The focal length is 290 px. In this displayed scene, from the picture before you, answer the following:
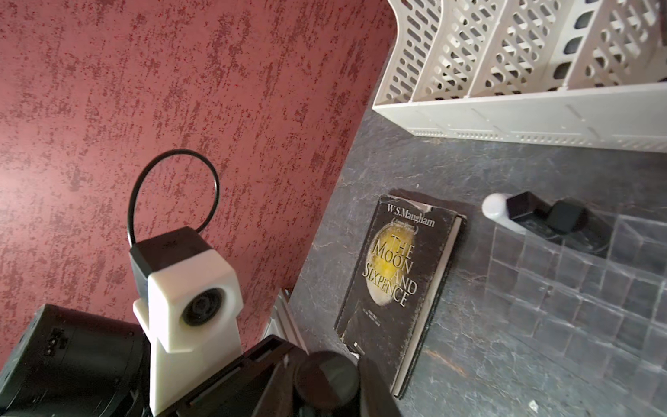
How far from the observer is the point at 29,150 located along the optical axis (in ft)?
1.484

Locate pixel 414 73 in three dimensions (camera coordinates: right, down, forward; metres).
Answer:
(0.117, -0.183, 0.433)

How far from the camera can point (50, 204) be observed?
1.586 ft

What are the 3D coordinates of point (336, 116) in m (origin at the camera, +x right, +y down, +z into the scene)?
(0.006, -0.192, 0.660)

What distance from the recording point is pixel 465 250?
0.333 meters

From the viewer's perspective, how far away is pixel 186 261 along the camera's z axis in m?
0.127

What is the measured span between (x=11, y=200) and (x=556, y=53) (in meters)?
0.785

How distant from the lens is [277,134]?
616mm

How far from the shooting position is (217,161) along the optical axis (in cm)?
57.9

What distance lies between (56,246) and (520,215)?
696mm

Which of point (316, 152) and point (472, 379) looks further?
point (316, 152)

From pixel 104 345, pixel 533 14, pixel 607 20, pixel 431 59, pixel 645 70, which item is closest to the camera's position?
pixel 104 345

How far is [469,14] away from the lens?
348 mm

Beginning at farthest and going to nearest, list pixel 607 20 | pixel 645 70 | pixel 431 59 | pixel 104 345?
1. pixel 431 59
2. pixel 645 70
3. pixel 607 20
4. pixel 104 345

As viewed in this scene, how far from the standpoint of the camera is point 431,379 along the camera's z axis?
322mm

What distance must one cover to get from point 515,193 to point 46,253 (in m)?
0.733

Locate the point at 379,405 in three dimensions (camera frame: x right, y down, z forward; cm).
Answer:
(1.1, 4.5, 7.2)

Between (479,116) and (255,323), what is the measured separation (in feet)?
2.152

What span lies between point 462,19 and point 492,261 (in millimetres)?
259

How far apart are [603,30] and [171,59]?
1.863 ft

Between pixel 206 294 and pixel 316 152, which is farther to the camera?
pixel 316 152

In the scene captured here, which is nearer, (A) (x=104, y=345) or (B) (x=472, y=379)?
(A) (x=104, y=345)

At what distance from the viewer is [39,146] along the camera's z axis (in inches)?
17.98
